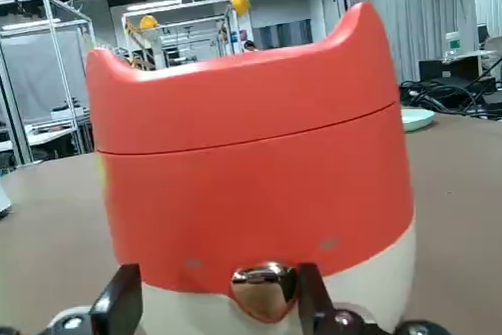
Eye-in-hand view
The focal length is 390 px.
> For a straight-on approach to the orange rice cooker at column 262, row 209, what lateral and vertical repositioning does the gripper need first (inches)? Round it.
1 inch to the right and 1 inch up
